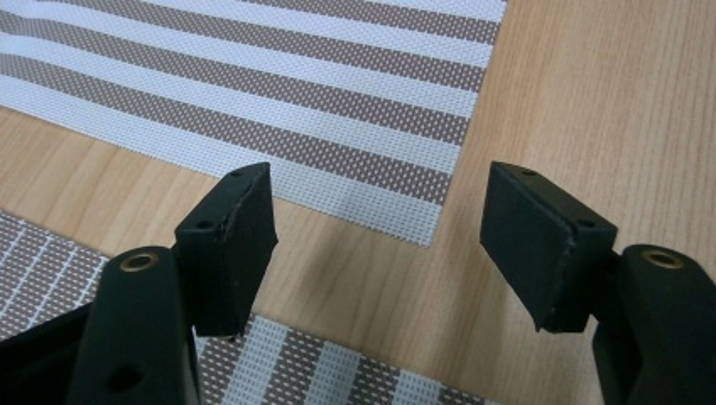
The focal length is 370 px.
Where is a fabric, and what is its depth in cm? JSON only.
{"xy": [325, 88], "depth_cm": 14.0}
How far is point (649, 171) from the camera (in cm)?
11.4
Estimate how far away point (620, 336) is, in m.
0.065
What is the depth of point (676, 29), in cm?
13.1
